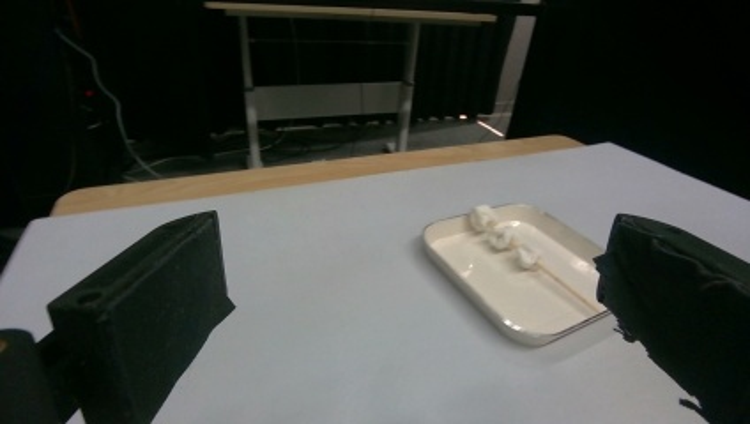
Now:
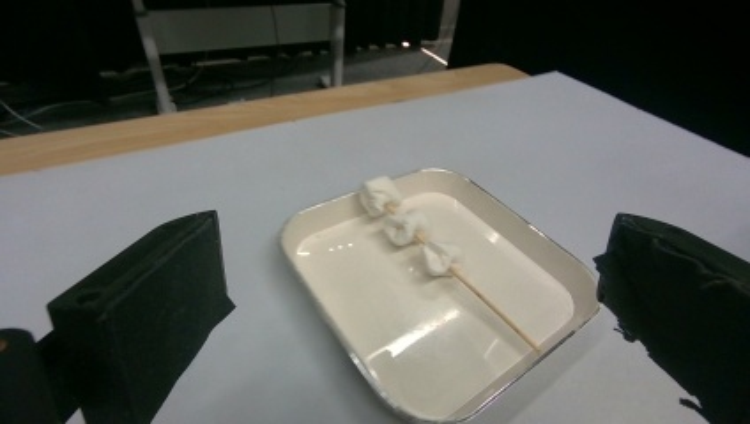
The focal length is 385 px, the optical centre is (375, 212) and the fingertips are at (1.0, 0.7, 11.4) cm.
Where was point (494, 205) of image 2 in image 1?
[563, 230]
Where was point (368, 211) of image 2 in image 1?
[475, 227]
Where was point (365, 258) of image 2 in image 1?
[475, 256]
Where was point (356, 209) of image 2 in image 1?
[466, 226]
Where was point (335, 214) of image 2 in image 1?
[452, 228]
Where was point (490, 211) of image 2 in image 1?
[561, 234]
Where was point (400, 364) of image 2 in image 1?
[508, 311]
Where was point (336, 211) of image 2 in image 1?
[453, 226]
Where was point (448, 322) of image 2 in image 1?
[535, 295]
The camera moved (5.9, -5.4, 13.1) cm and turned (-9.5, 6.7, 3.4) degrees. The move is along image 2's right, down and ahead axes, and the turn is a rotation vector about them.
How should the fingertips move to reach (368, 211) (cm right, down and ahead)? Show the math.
Same point in image 1: (475, 227)
Lens distortion: small
With the camera's turn undone = (475, 227) rotated by (9.5, -6.7, -3.4) degrees = (428, 159)
Shift in x = 428 - 368 = 60 px
Pixels from centre = 428 - 375 = 53 px
Depth = (focal length × move right - pixels from centre × move ahead) / shift = (385 × 5.9 - 53 × 13.1) / 60 = (2271.5 - 694.3) / 60 = 1577.2 / 60 = 26.3 cm
Right of the camera = (x - centre x) × depth / focal length = (368 - 375) × 26.3 / 385 = -0.5 cm
Down from the camera = (y - centre y) × depth / focal length = (211 - 212) × 26.3 / 385 = -0.1 cm
Offset = (right, down, depth) - fingertips = (-0.5, -0.1, 26.3) - (1.0, 0.7, 11.4) = (-1.5, -0.8, 14.9) cm
Between the fingers? no
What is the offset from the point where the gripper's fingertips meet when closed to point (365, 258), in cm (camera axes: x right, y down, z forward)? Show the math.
Same point in image 1: (475, 256)
Lens distortion: small
With the camera's turn undone = (475, 256) rotated by (9.5, -6.7, -3.4) degrees = (428, 187)
Shift in y = 187 - 258 = -71 px
Pixels from centre = 187 - 212 = -25 px
Depth = (focal length × move down - pixels from centre × move ahead) / shift = (385 × (-5.4) - (-25) × 13.1) / (-71) = (-2079 - (-327.5)) / (-71) = -1751.5 / (-71) = 24.7 cm
Right of the camera = (x - centre x) × depth / focal length = (365 - 375) × 24.7 / 385 = -0.6 cm
Down from the camera = (y - centre y) × depth / focal length = (258 - 212) × 24.7 / 385 = 3.0 cm
Offset = (right, down, depth) - fingertips = (-0.6, 3.0, 24.7) - (1.0, 0.7, 11.4) = (-1.6, 2.3, 13.3) cm
Between the fingers? no
